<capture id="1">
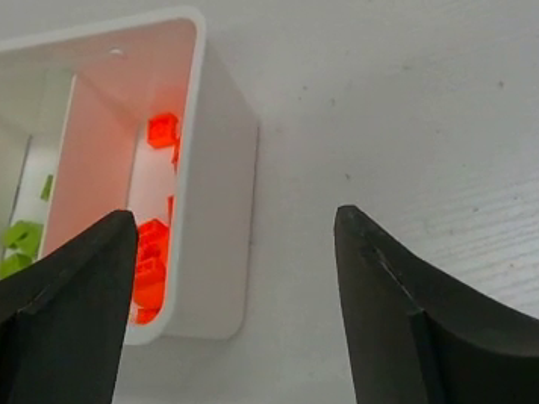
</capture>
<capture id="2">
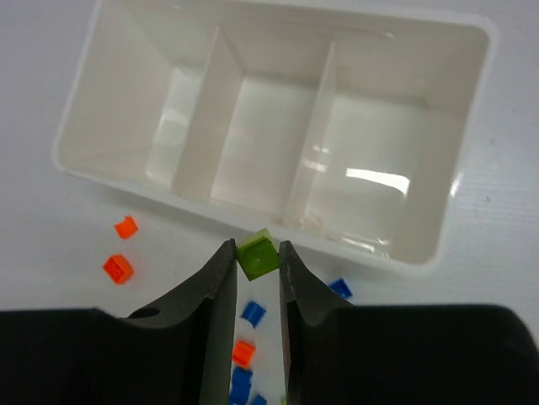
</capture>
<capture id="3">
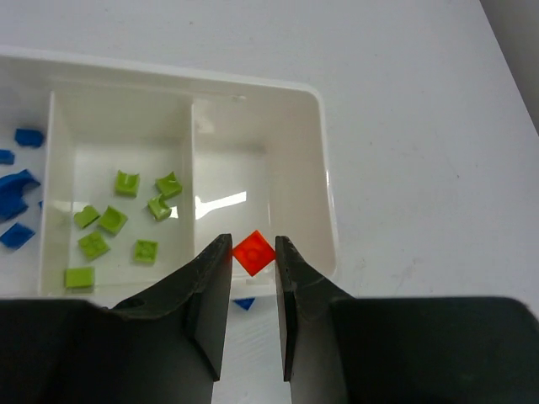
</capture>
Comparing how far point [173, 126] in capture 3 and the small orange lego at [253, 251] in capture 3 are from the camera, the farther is point [173, 126] in capture 3.
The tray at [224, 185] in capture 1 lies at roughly 10.8 inches from the camera.
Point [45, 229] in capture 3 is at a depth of 7.4 inches.
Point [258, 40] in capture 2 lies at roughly 9.6 inches from the camera.
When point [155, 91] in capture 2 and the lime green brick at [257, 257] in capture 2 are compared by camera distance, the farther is point [155, 91] in capture 2.
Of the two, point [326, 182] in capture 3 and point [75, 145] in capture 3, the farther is point [75, 145] in capture 3.
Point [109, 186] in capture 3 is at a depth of 10.3 inches.
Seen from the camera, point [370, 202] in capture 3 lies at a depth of 13.6 inches.
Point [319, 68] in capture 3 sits 14.2 inches from the camera.
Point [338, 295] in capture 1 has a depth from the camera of 11.5 inches.
